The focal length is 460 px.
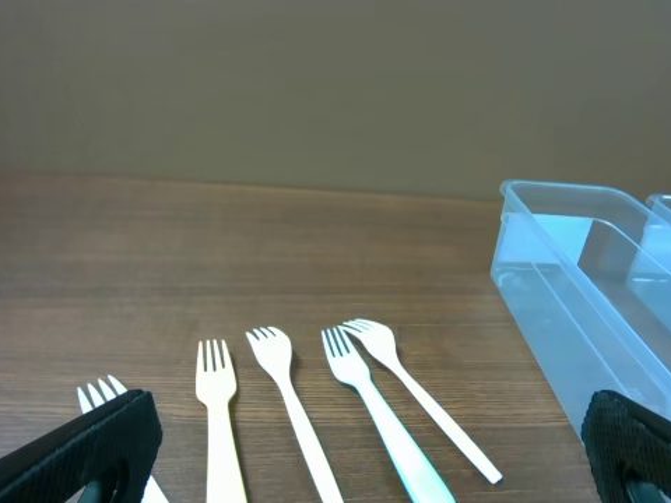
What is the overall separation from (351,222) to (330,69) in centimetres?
18.8

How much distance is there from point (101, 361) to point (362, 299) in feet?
0.688

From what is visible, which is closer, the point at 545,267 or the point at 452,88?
the point at 545,267

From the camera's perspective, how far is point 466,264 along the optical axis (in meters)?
0.478

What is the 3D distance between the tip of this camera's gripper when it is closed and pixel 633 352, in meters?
0.205

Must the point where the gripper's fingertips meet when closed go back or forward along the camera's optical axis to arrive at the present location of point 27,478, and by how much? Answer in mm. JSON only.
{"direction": "back", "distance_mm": 30}

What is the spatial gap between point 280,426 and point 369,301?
0.154 metres

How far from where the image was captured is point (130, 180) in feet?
2.013

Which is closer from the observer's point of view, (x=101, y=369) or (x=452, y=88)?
(x=101, y=369)

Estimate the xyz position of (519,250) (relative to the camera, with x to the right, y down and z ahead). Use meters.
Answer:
(0.164, -0.001, 0.391)

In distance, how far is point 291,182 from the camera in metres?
0.628

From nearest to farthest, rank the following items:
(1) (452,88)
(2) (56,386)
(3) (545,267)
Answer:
(2) (56,386) → (3) (545,267) → (1) (452,88)

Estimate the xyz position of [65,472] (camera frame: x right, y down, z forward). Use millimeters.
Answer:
(-41, 34, 72)

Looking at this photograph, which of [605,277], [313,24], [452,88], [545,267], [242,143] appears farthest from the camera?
[242,143]

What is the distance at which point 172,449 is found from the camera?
277 mm

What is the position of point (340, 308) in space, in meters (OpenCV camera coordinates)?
(0.005, 0.050, 0.404)

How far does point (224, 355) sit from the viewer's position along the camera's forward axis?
1.126 feet

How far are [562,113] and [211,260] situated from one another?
1.561 feet

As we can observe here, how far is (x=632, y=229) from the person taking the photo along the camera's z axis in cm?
42.0

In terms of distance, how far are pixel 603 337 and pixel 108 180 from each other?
58.8cm

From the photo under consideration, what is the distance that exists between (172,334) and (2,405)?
0.356ft

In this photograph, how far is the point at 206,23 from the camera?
0.527 m

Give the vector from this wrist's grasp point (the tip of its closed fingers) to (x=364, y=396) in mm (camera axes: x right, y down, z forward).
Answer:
(13, 66, 218)

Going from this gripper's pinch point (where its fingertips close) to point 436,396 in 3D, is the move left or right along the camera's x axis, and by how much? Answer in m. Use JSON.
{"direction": "right", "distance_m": 0.065}

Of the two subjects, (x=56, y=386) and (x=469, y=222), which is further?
(x=469, y=222)

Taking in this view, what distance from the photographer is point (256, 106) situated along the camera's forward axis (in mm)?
575

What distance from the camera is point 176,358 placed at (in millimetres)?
341
